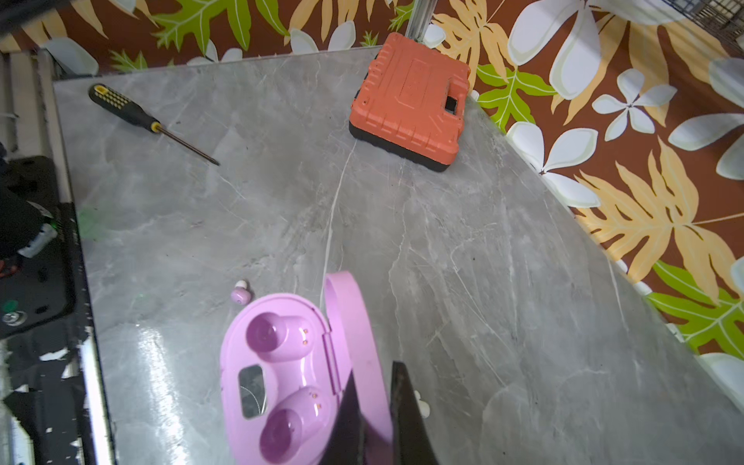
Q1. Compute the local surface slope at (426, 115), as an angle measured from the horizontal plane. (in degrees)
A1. 3°

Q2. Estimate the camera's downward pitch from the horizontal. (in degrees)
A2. 59°

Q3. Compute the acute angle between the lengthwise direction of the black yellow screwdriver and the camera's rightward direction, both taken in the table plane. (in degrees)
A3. 22°

